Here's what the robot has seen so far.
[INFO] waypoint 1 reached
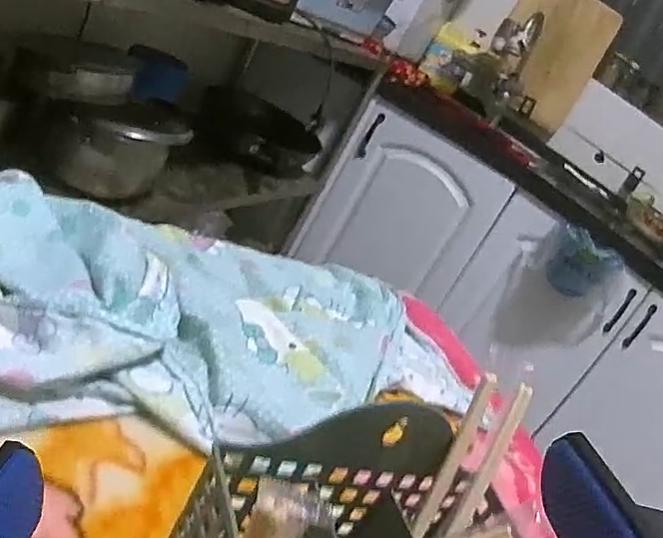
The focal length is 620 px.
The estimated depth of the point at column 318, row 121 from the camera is 1.58 meters.
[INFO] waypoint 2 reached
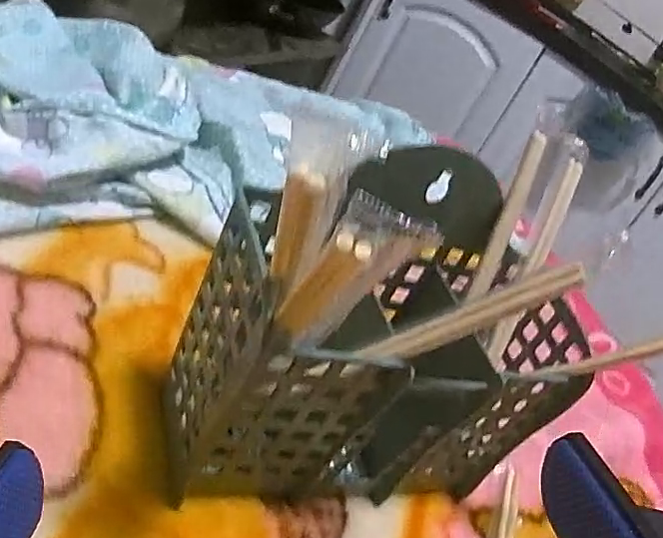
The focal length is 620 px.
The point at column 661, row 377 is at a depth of 1.47 meters.
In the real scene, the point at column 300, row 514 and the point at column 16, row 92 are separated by 0.32 meters, point to point.
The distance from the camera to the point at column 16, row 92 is 0.36 meters.
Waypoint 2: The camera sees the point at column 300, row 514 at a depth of 0.28 meters.
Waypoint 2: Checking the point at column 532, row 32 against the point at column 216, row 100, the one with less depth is the point at column 216, row 100.
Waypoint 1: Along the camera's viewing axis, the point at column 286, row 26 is 1.04 meters out.
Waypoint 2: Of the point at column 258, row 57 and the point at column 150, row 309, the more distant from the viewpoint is the point at column 258, row 57.
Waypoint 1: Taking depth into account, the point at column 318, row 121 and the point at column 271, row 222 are 0.30 meters apart.
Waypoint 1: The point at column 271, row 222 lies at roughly 1.66 meters from the camera.
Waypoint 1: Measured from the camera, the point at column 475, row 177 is 1.47 meters away.
